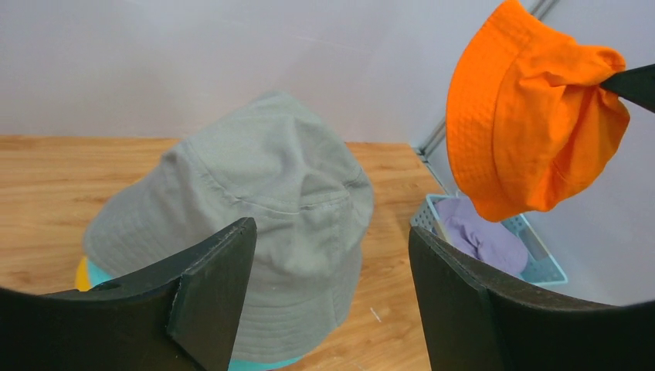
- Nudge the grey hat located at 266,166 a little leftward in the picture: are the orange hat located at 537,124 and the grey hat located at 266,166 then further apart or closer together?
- further apart
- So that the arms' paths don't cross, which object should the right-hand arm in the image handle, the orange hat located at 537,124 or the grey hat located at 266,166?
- the orange hat
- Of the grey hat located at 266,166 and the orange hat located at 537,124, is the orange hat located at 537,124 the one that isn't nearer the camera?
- yes
